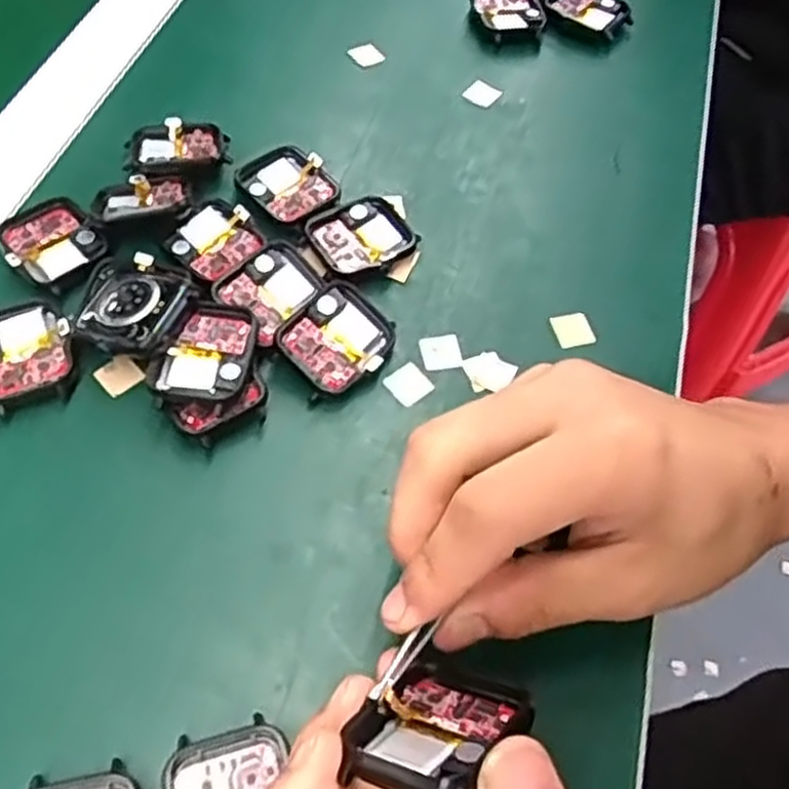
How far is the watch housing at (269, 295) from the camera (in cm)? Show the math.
Opposite edges: (257, 343), (324, 281)
True size ≈ 3.8 cm
Apparent size = √((324 - 257)² + (343 - 281)²) = 91 px
Focal length ≈ 800 px
Distance = focal length · true size / apparent size = 800 · 3.8 / 91 = 33.4 cm
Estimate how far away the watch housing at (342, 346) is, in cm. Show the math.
Opposite edges: (304, 378), (375, 308)
True size ≈ 4.0 cm
Apparent size = √((375 - 304)² + (378 - 308)²) = 100 px
Distance = focal length · true size / apparent size = 800 · 4.0 / 100 = 32.0 cm
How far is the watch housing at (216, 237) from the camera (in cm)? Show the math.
Opposite edges: (179, 264), (247, 210)
True size ≈ 3.8 cm
Apparent size = √((247 - 179)² + (264 - 210)²) = 87 px
Distance = focal length · true size / apparent size = 800 · 3.8 / 87 = 34.9 cm
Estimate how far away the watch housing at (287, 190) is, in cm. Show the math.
Opposite edges: (251, 203), (321, 159)
True size ≈ 3.9 cm
Apparent size = √((321 - 251)² + (203 - 159)²) = 83 px
Distance = focal length · true size / apparent size = 800 · 3.9 / 83 = 37.6 cm
